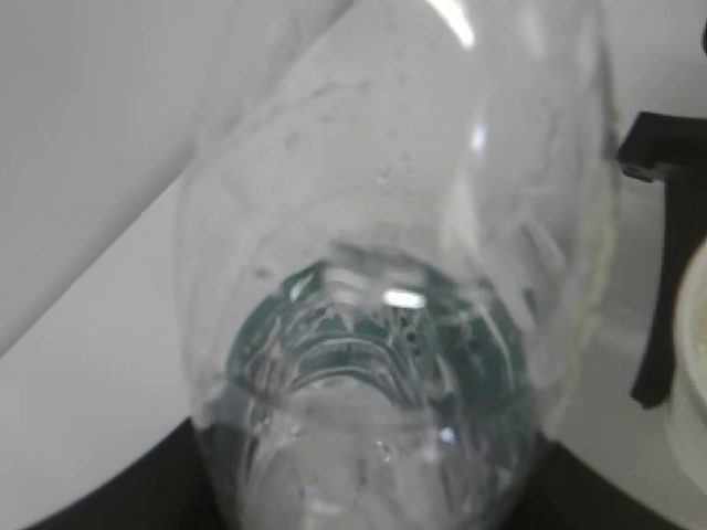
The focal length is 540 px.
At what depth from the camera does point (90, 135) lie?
0.389m

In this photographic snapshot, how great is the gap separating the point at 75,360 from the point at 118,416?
0.186 ft

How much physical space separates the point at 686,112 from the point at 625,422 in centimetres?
19.2

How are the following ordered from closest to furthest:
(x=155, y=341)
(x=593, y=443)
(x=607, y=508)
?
(x=607, y=508) < (x=593, y=443) < (x=155, y=341)

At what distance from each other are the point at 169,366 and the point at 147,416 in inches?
1.16

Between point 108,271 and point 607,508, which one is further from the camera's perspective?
point 108,271

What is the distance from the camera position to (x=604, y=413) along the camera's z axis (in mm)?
233

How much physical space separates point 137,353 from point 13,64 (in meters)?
0.194

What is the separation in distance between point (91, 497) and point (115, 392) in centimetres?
26.2

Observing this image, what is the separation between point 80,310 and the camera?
35.3 centimetres

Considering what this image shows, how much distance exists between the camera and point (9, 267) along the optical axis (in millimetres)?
389

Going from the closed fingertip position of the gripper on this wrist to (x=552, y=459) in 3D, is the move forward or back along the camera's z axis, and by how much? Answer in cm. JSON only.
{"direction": "back", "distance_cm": 3.7}

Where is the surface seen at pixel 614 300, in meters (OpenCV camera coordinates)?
(0.124, 0.025, 0.262)

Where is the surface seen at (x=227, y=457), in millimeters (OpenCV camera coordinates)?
(-22, 35, 91)

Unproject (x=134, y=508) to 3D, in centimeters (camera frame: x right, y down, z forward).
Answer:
(-2.7, 3.2, 6.8)

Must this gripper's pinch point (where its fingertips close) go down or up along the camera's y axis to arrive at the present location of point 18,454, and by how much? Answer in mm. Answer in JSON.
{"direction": "down", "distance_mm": 80}

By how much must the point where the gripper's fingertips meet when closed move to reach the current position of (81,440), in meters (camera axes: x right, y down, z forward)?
(-0.150, 0.070, 0.174)

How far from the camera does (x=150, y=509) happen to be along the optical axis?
2.65 inches

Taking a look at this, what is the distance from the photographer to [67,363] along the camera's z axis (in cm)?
32.9

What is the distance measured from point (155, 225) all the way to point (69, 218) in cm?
7.3

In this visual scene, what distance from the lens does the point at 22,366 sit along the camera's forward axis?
0.338 m

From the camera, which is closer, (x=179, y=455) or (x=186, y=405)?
(x=179, y=455)

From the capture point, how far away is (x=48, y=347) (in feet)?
1.120

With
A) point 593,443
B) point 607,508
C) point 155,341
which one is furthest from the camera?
point 155,341

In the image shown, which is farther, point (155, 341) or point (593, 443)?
point (155, 341)

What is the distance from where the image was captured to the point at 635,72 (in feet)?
1.132

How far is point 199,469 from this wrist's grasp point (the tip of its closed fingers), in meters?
0.049
